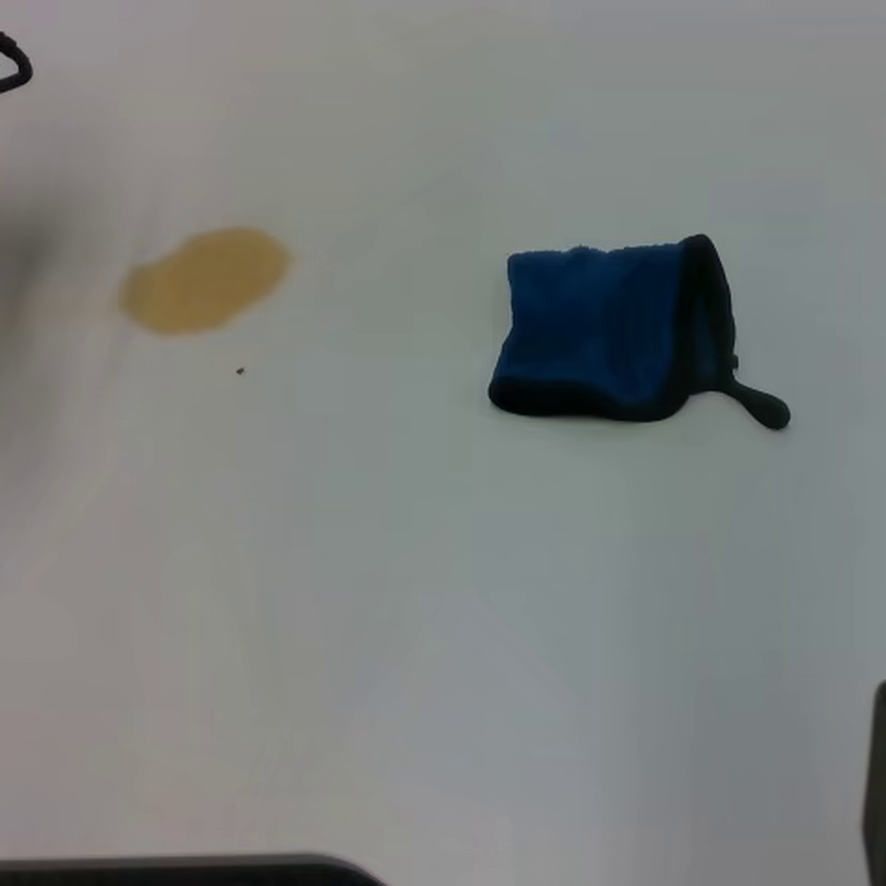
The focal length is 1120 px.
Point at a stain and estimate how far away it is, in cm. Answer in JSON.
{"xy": [218, 272], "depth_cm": 62.3}
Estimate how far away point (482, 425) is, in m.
0.563
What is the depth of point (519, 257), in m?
0.611
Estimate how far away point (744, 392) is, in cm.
56.9
